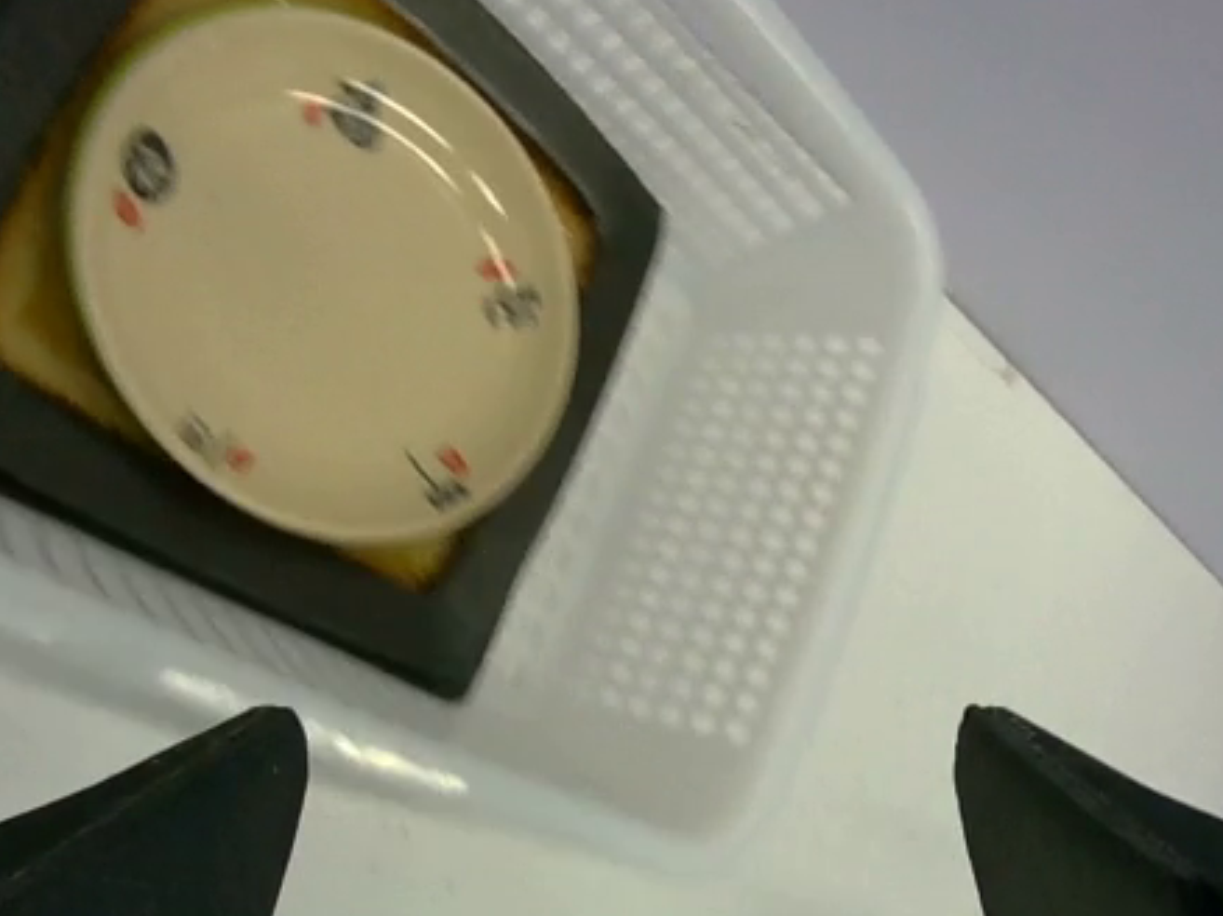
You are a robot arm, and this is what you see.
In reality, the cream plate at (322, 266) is 15.1cm wide.
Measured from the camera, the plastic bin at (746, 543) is 40.3cm away.
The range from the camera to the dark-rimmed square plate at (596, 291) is 38.3cm.
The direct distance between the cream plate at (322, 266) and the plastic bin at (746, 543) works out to 17.4cm.
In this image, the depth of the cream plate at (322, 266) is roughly 30.8cm.
